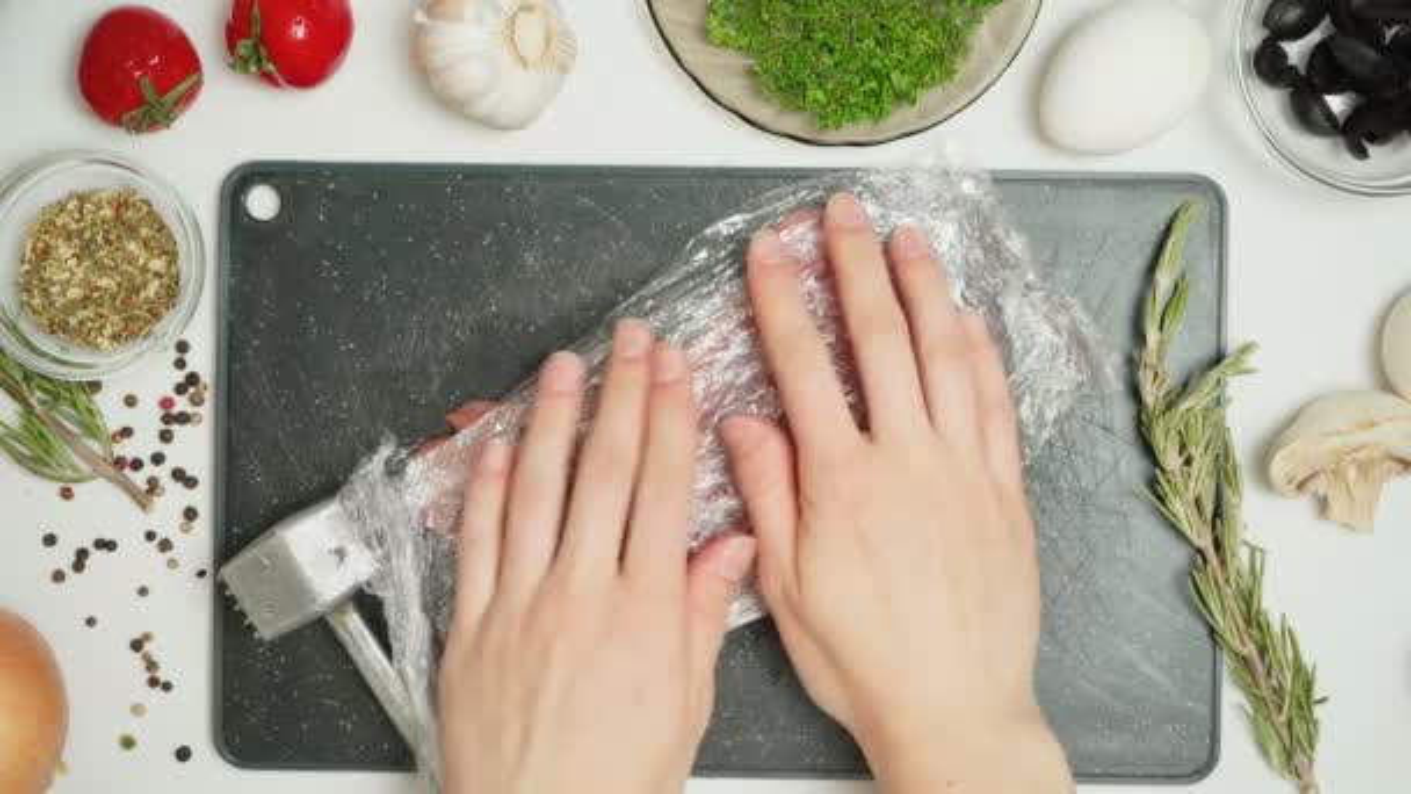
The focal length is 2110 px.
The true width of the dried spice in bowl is 2.2 inches.
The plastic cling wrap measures 4.7 inches across.
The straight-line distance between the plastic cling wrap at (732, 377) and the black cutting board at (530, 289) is 3.3 inches.
